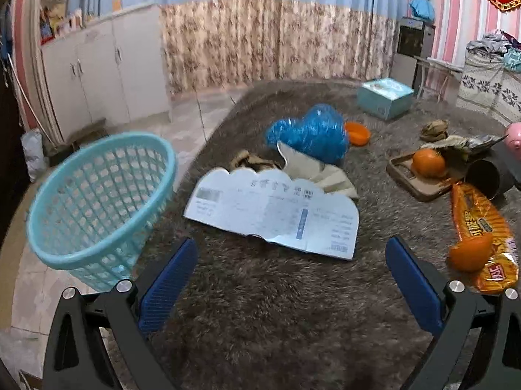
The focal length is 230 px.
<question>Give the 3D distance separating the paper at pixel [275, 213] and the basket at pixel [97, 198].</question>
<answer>367 mm</answer>
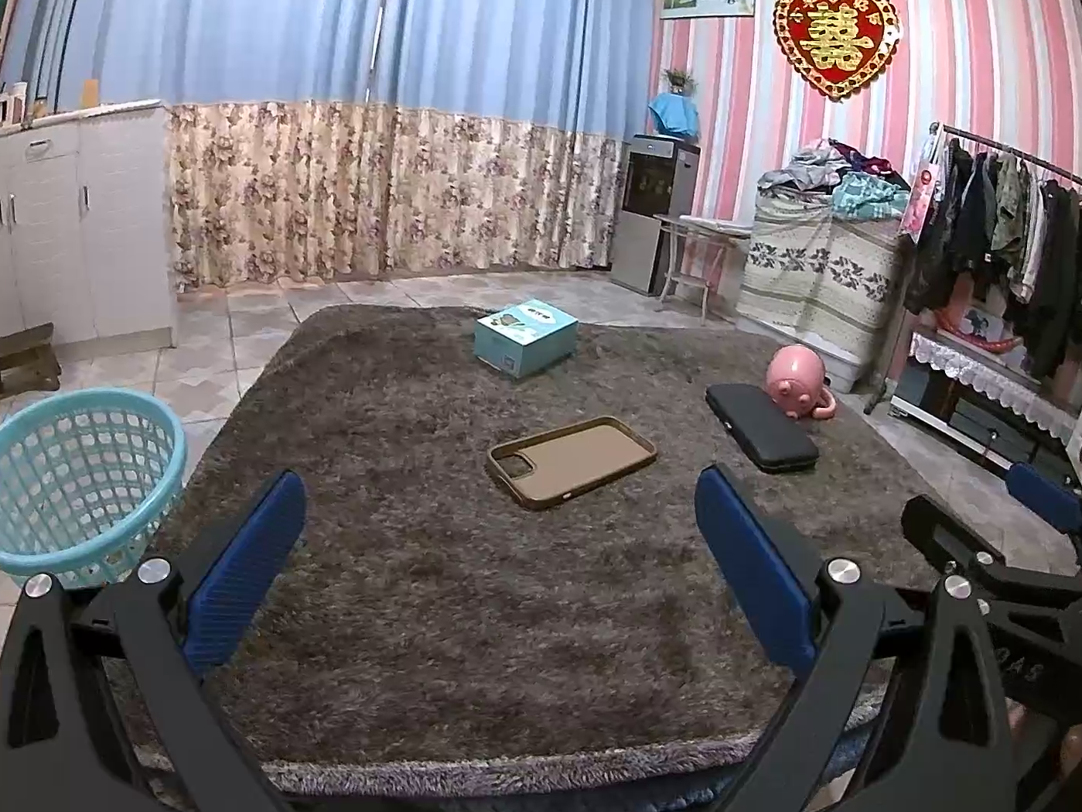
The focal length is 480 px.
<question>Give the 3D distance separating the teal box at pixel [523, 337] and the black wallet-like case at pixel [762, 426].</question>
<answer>283 mm</answer>
